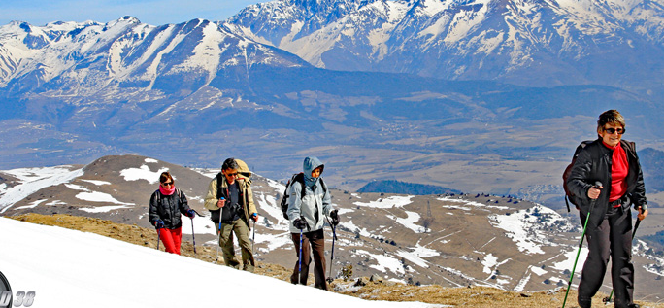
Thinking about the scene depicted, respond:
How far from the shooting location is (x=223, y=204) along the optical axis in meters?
17.1

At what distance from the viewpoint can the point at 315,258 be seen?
1613 centimetres

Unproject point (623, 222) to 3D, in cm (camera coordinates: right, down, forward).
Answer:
(570, 133, 1098)

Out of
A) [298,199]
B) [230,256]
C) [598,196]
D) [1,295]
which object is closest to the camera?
[1,295]

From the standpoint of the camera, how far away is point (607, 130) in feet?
35.3

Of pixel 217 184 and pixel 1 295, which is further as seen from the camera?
pixel 217 184

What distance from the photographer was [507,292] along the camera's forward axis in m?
16.9

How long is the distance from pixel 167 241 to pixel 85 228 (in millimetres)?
12588

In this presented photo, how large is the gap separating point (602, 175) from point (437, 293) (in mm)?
8338

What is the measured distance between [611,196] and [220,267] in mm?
9281

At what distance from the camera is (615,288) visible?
11.4 metres

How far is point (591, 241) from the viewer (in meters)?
11.1

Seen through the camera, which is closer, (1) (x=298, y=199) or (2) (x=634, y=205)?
(2) (x=634, y=205)

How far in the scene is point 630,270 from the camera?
36.6 feet

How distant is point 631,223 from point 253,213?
1058 centimetres

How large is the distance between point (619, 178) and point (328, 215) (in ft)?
25.0

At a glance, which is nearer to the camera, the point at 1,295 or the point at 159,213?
the point at 1,295

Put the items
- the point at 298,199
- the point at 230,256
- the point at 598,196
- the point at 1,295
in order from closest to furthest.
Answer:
1. the point at 1,295
2. the point at 598,196
3. the point at 298,199
4. the point at 230,256

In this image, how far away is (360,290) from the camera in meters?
19.2

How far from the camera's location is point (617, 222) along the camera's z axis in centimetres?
1097

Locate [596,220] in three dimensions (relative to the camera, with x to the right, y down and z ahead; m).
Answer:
(5.12, 1.28, 10.87)

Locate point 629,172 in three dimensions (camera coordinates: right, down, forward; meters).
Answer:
(5.84, 0.36, 11.00)

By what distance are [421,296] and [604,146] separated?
314 inches
